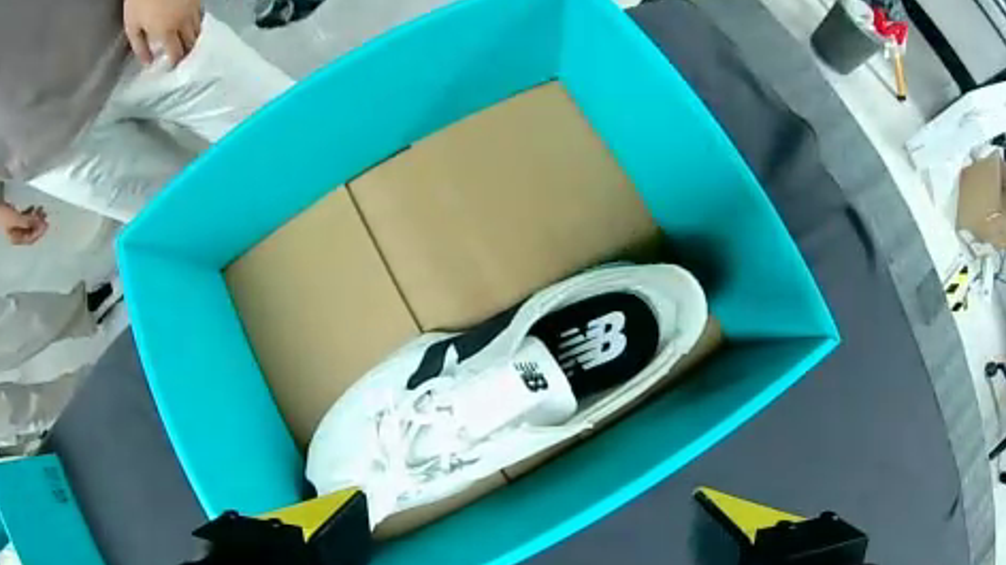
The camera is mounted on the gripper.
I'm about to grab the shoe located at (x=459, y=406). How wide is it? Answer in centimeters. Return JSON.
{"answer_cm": 8.5}
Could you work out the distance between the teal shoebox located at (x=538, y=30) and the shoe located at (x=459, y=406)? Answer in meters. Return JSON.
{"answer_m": 0.274}
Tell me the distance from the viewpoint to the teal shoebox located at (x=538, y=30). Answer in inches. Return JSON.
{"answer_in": 11.1}
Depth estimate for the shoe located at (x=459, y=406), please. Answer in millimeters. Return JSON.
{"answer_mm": 254}
